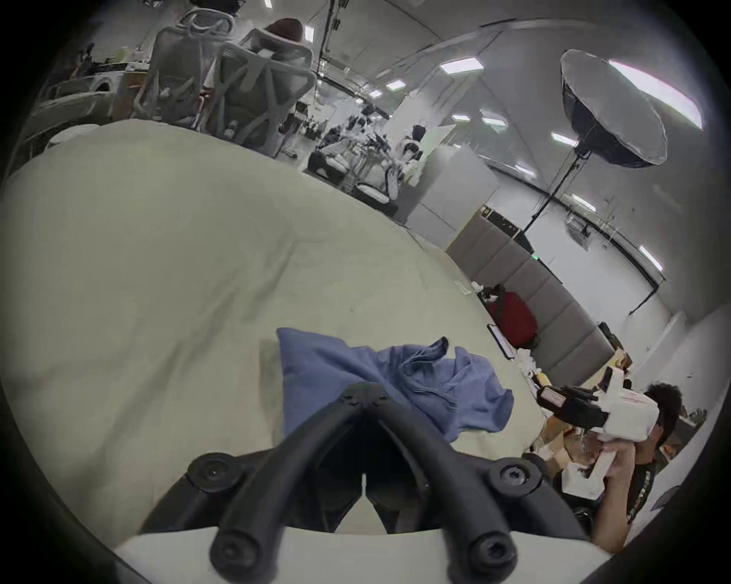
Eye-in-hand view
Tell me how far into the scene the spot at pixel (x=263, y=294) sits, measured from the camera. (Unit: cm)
24.8
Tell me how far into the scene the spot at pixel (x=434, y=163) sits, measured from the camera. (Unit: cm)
306.7
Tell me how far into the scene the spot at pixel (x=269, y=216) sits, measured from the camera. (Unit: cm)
39.5
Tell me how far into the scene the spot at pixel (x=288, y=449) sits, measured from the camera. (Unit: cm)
5.7
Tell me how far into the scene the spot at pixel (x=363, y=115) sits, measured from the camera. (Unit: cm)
278.1
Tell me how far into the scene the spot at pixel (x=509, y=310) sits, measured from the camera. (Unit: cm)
81.4
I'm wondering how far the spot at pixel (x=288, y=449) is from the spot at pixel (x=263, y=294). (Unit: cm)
22.1
